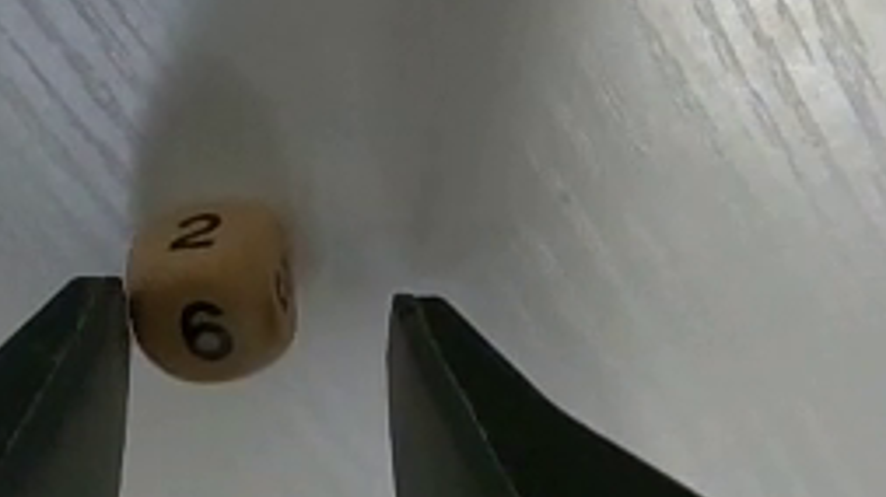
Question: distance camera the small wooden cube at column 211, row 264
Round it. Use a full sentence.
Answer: The z-distance from the camera to the small wooden cube at column 211, row 264 is 5 inches.

